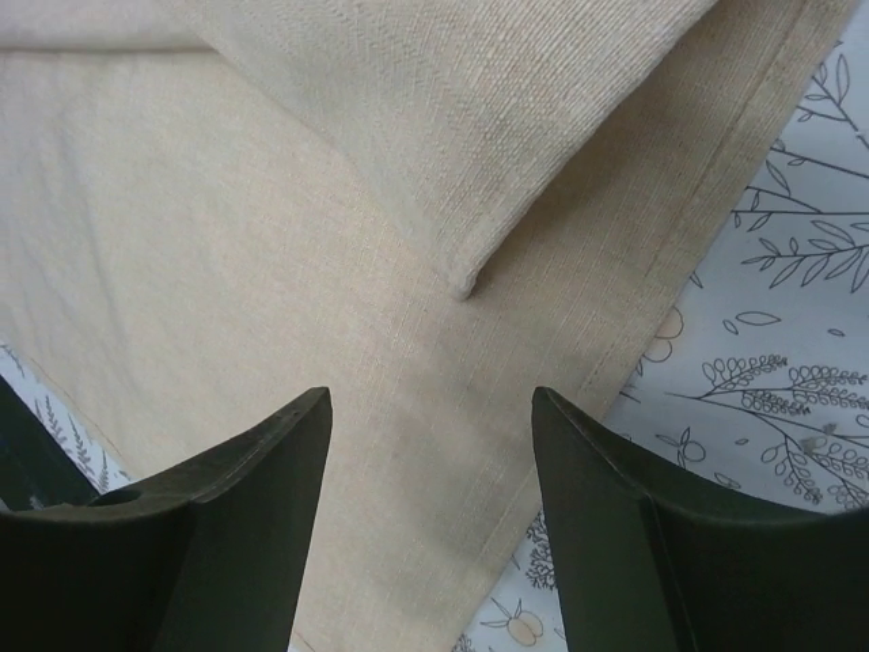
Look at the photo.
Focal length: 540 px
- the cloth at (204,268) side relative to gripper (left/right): left
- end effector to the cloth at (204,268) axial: 3.8 inches
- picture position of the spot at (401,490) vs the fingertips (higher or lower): lower
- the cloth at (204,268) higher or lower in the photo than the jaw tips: higher
